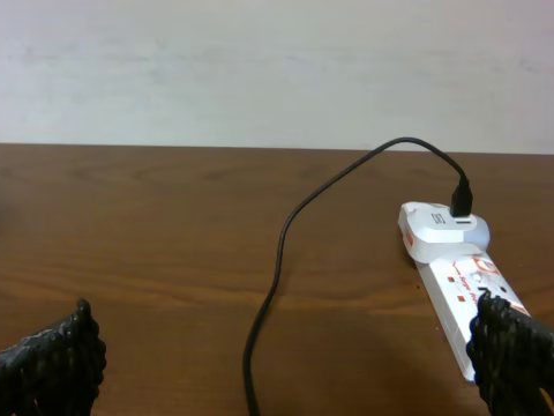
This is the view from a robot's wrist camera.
Horizontally, the black plug is offset from the gripper to the right.
The approach depth from the fingertips to the black plug is about 23.3 cm.
